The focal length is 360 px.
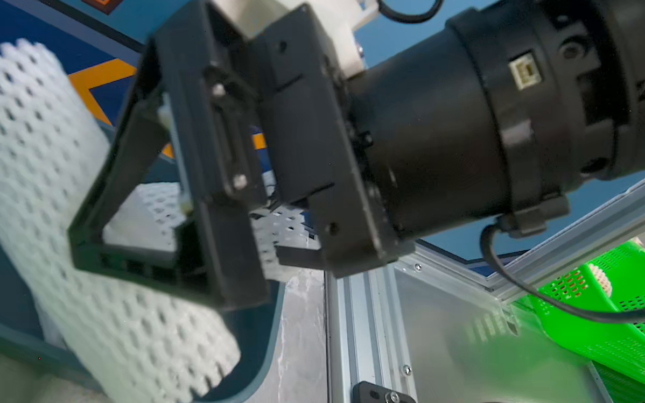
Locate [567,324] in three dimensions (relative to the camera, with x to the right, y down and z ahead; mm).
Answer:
(351, 173, 585)

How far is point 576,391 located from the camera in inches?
21.63

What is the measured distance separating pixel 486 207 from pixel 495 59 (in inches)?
1.41

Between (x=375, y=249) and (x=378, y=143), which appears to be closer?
(x=375, y=249)

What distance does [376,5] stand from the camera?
0.139 m

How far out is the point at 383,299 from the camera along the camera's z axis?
429 mm

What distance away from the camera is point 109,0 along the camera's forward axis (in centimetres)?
31.5

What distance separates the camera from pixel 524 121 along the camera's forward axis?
0.325ft

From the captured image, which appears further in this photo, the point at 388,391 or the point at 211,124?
the point at 388,391

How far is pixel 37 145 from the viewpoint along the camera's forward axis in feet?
0.388

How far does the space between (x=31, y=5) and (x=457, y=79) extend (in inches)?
15.61

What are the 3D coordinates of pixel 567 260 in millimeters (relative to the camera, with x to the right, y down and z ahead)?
(318, 77, 538)

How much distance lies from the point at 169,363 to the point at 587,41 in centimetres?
14.7

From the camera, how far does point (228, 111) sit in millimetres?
83

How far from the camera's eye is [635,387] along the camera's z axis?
663mm

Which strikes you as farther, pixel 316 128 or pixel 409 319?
pixel 409 319

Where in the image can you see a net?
(49, 184)

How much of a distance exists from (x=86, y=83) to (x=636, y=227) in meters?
0.657
